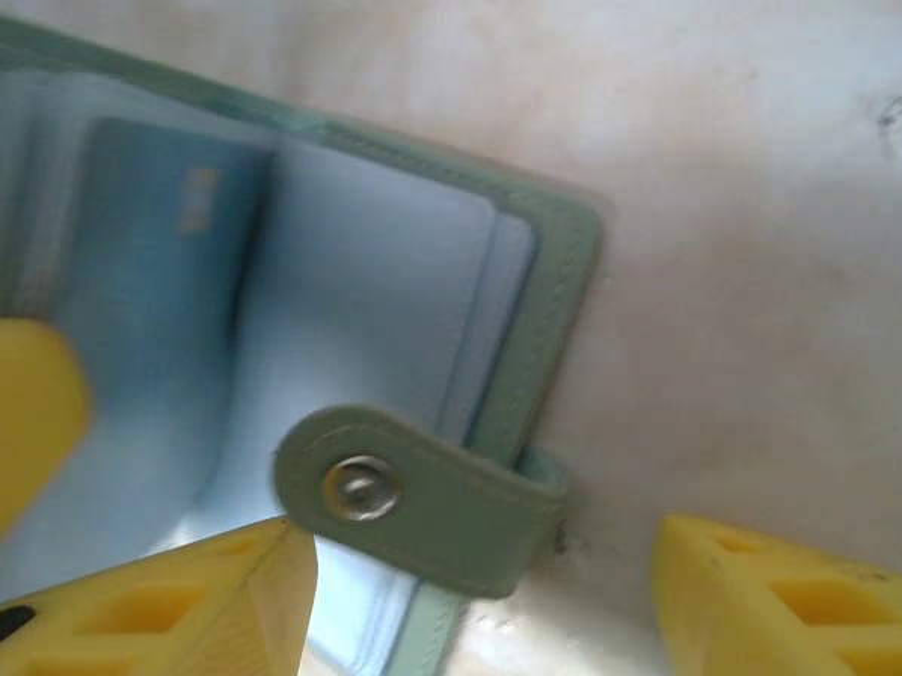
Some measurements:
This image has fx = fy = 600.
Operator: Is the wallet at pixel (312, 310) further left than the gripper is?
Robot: yes
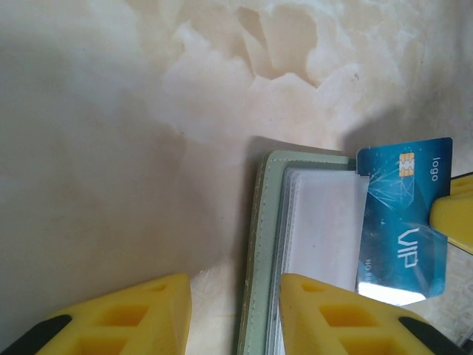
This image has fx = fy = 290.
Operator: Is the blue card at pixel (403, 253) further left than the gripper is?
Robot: no
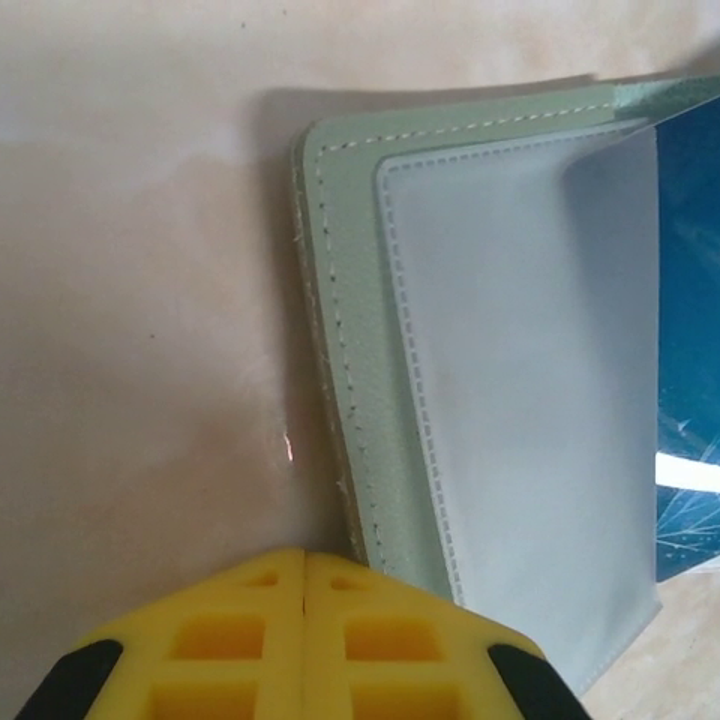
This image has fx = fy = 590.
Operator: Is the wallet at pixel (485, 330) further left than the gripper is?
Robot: no
